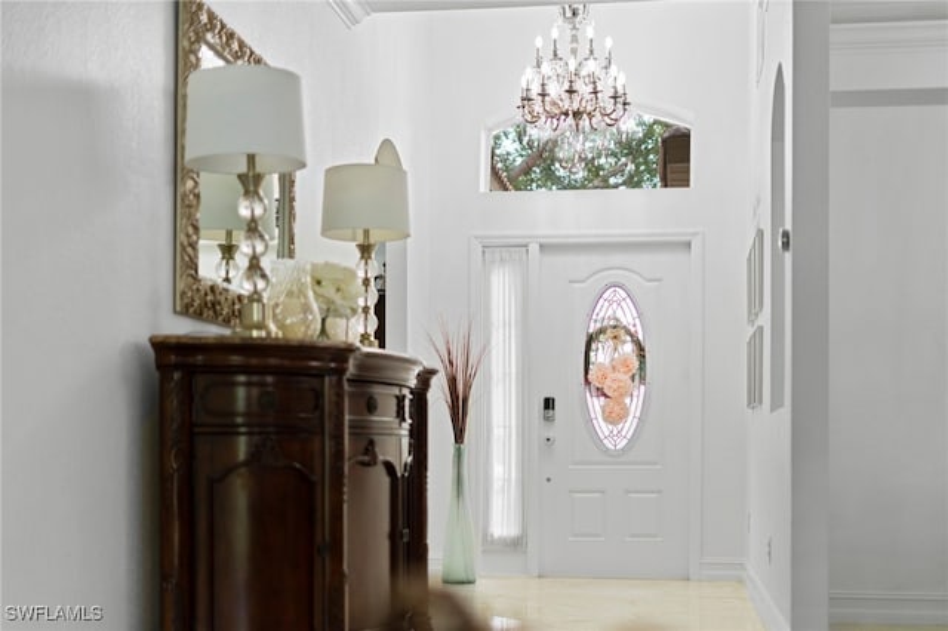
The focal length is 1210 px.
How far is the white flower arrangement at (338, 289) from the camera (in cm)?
367.2
